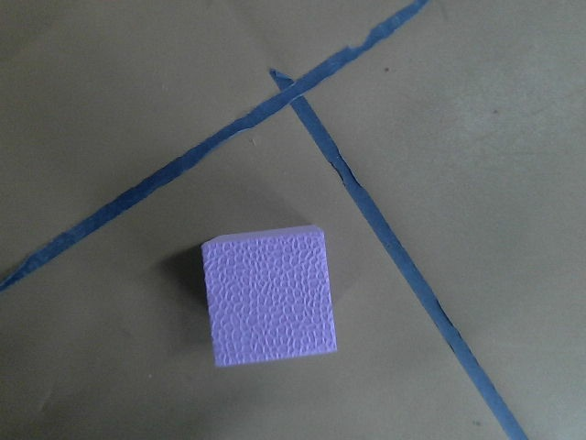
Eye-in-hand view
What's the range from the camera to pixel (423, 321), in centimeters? About 27.0 centimeters.
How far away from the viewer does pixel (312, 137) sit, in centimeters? About 26.3 centimeters.
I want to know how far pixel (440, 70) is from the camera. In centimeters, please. About 26.4 centimeters.
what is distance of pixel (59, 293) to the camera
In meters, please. About 0.263 meters.
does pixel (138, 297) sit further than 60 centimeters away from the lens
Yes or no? No.
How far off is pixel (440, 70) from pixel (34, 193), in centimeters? About 26.3 centimeters.
